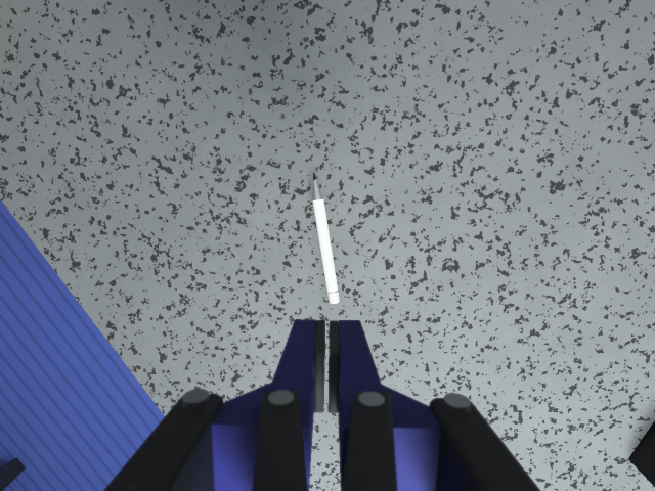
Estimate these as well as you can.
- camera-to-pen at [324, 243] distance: 10.8 in
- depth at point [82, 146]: 10.8 in
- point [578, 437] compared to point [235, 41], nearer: Point [235, 41]
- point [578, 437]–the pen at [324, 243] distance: 9.4 in
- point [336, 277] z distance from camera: 11.3 in
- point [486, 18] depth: 9.9 in
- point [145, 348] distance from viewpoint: 12.0 in
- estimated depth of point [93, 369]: 45.2 in
